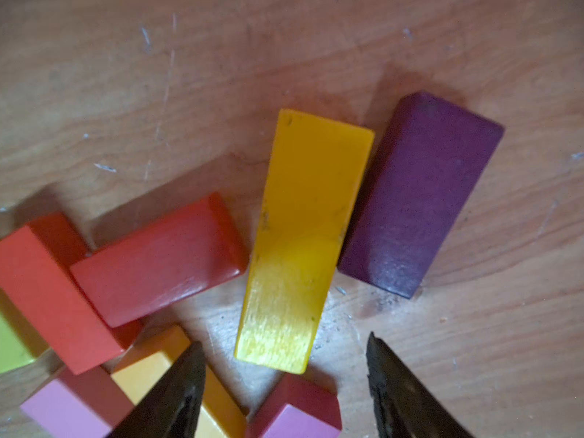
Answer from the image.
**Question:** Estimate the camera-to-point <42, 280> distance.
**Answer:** Around 9.5 centimeters.

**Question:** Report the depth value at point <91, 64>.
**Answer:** Around 8.7 centimeters.

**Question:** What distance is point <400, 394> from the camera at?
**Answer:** Around 7.2 centimeters.

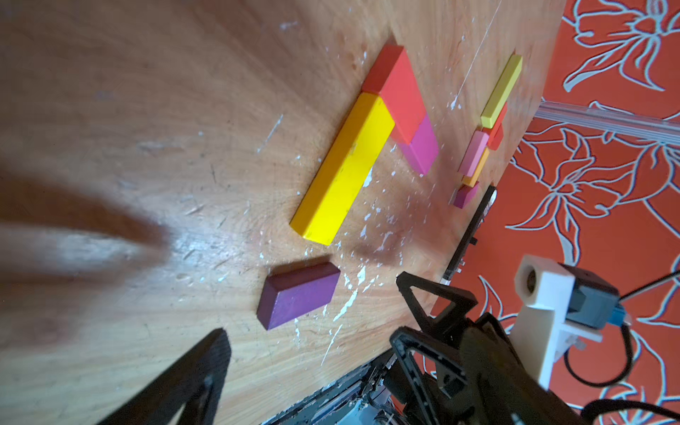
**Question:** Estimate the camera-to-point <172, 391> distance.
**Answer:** Around 6.8 centimeters.

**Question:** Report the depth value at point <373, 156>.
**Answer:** Around 15.7 centimeters.

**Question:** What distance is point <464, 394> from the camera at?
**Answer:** Around 17.3 centimeters.

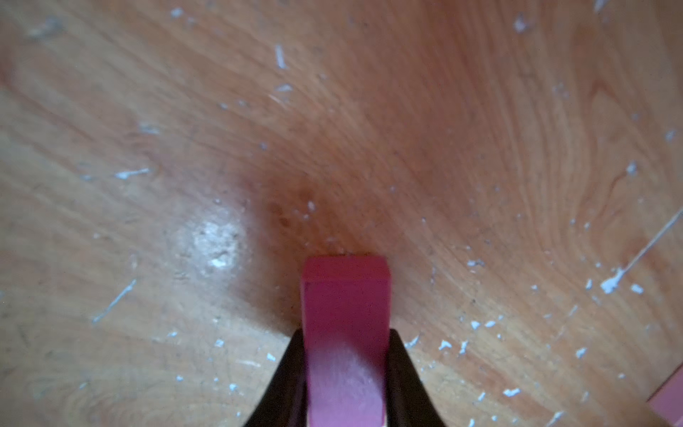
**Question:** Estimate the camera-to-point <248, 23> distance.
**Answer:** Around 6.2 centimeters.

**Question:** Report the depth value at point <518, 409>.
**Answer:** Around 14.2 centimeters.

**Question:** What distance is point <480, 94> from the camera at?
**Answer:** Around 7.9 centimeters.

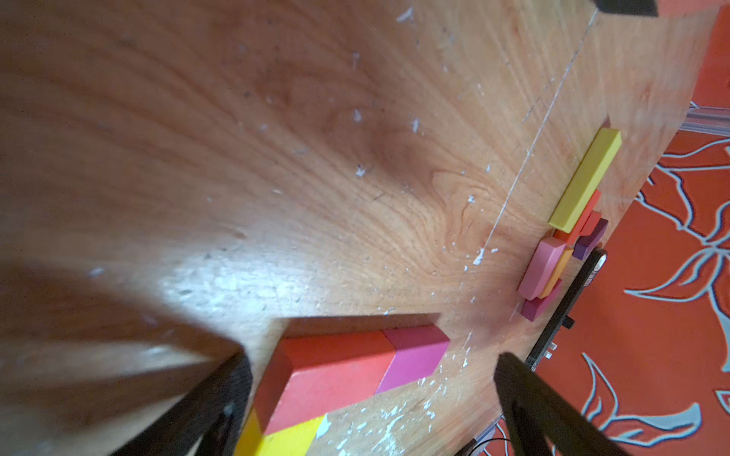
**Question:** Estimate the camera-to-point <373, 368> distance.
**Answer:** Around 12.4 centimeters.

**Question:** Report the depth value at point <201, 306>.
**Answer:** Around 7.7 centimeters.

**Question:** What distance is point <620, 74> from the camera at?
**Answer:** Around 20.5 centimeters.

